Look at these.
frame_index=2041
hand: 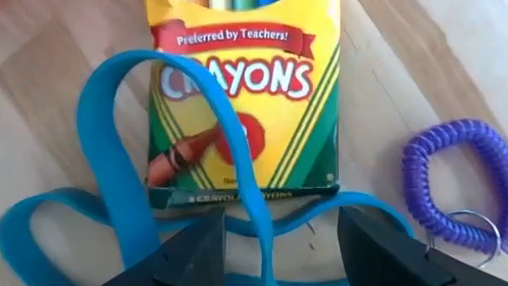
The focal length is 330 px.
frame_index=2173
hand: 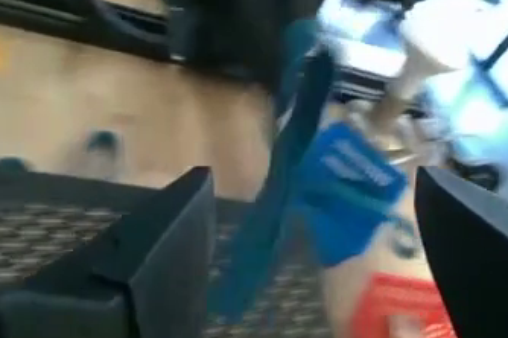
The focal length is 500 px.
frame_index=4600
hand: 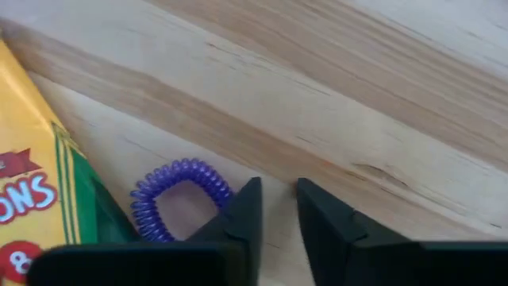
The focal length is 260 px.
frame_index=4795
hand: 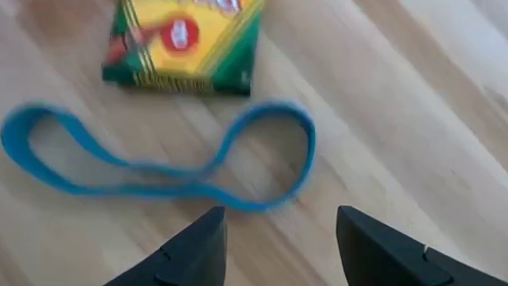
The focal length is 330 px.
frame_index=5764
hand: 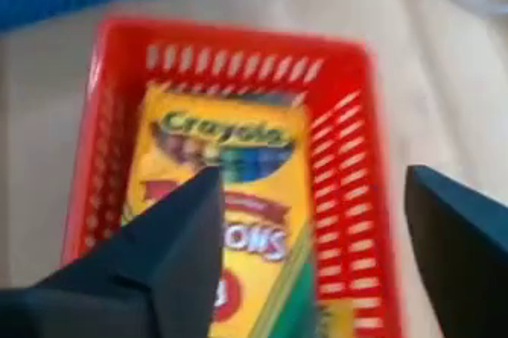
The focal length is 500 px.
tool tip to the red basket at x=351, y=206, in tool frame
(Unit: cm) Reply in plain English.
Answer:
2.0 cm right, 5.8 cm down and 8.1 cm forward to reach the red basket at x=351, y=206.
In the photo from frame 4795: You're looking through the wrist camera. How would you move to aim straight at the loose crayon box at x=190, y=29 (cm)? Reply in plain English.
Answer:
4.0 cm left and 5.9 cm up, then it's aligned.
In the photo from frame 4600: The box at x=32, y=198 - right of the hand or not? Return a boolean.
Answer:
false
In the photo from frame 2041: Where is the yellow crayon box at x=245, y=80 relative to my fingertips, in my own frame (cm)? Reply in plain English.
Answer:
It's 1.4 cm left, 4.2 cm up and 1.7 cm forward.
